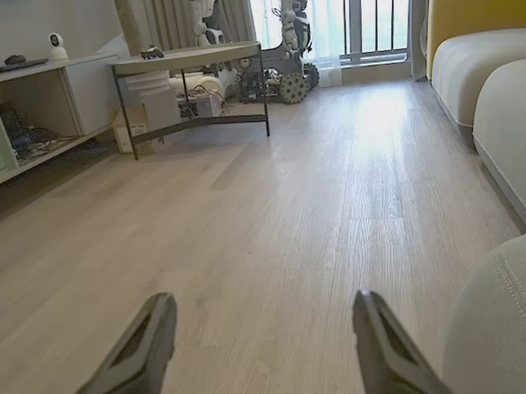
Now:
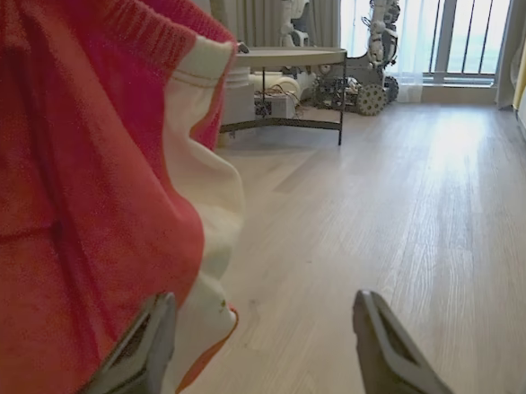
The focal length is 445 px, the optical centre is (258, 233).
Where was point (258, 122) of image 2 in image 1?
[186, 124]
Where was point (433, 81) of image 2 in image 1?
[350, 62]
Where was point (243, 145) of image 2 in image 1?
[174, 150]
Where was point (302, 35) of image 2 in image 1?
[217, 33]
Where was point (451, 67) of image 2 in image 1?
[365, 47]
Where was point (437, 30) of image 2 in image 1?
[346, 12]
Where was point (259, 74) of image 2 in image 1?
[179, 77]
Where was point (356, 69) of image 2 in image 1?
[274, 60]
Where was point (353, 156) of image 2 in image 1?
[282, 145]
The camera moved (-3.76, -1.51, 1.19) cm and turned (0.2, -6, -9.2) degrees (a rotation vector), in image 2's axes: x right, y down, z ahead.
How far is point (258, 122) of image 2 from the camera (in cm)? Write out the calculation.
Same point in image 1: (186, 124)
Lens distortion: small
Without the rotation = (186, 124) rotated by (-0.2, 6, 9.2) degrees = (251, 120)
Shift in x = 251 − 258 = -7 px, too small to triangulate
Estimated depth ≈ 249.0 cm
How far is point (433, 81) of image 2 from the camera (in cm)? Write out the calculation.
Same point in image 1: (350, 62)
Lens distortion: small
Without the rotation = (350, 62) rotated by (-0.2, 6, 9.2) degrees = (427, 80)
Shift in x = 427 − 433 = -6 px, too small to triangulate
Estimated depth ≈ 359.3 cm
